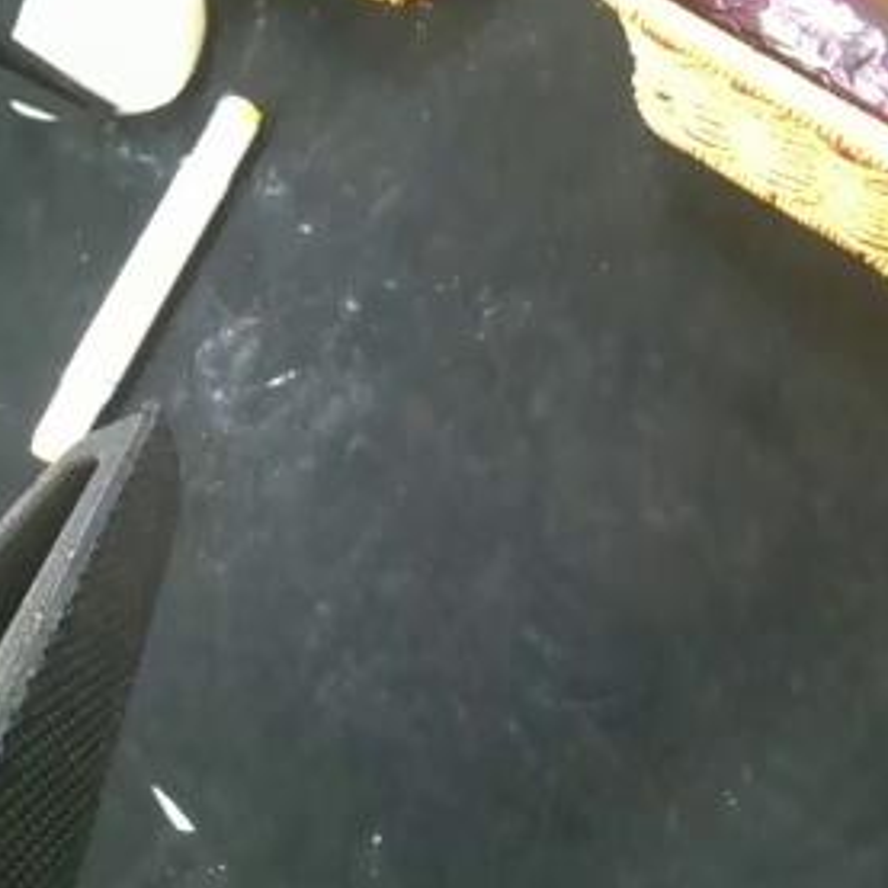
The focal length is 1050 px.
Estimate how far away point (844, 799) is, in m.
0.27
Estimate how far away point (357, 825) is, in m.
0.32
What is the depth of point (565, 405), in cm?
32.7
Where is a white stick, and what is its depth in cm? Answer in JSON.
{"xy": [174, 232], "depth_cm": 39.5}
